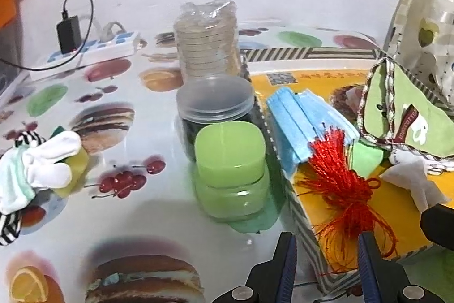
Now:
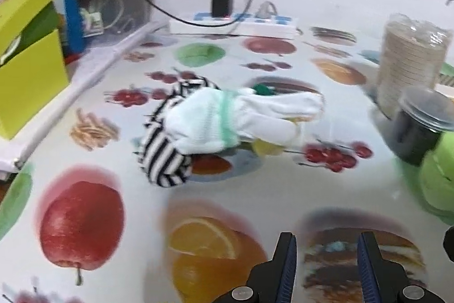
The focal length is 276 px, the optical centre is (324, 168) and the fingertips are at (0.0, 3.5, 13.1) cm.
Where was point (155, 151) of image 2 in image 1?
out of view
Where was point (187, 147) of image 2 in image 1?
[5, 208]
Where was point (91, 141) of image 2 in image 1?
out of view
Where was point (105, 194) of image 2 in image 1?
out of view
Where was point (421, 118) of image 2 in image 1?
[192, 116]
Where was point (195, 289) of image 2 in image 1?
out of view
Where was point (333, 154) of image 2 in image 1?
[124, 178]
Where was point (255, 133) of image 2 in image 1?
[42, 182]
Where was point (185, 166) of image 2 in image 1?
[14, 223]
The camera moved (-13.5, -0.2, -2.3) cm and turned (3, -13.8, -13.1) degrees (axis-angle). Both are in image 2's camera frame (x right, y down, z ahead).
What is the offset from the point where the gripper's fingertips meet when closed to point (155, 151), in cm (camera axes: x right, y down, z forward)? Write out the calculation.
In image 1: out of view, so can't triangulate
Depth by eye ≈ 17.8 cm
Right of the camera ≈ -12.6 cm
Down from the camera ≈ -1.3 cm
Offset = (right, down, depth) − fingertips = (-12.6, -1.3, 17.8) − (0.0, 3.5, 13.1) = (-12.6, -4.8, 4.7) cm
Would closing now pinch that exact spot? no
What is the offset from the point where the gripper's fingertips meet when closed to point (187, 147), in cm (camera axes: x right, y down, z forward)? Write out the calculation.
In image 1: (5, 208)
Lens distortion: too large to triangulate
Depth by eye ≈ 19.1 cm
Right of the camera ≈ -10.4 cm
Down from the camera ≈ -1.6 cm
Offset = (right, down, depth) − fingertips = (-10.4, -1.6, 19.1) − (0.0, 3.5, 13.1) = (-10.4, -5.1, 6.0) cm
Would closing now pinch that exact spot? no
